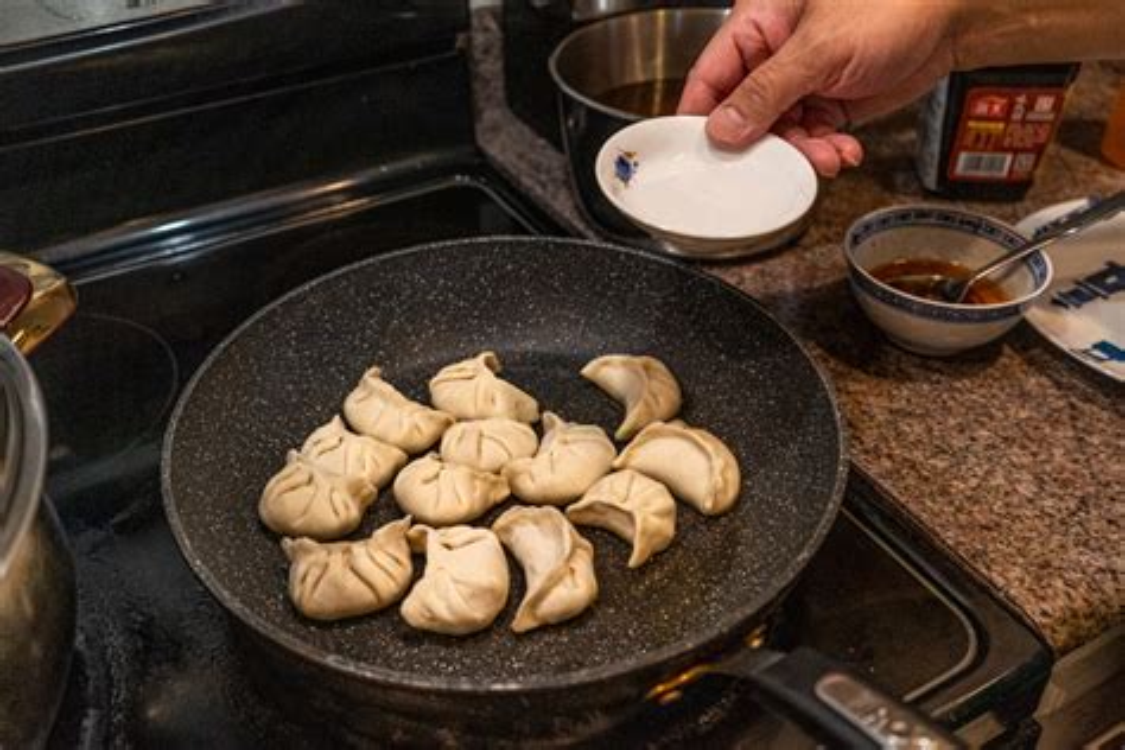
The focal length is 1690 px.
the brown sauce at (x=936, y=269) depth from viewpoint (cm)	91.6
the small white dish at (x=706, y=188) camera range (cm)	89.8
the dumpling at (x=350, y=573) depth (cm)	75.7
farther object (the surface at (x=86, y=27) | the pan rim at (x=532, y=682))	surface at (x=86, y=27)
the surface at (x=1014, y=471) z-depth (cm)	81.7
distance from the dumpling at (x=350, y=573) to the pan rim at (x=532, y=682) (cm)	11.8
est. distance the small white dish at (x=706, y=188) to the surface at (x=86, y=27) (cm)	34.6
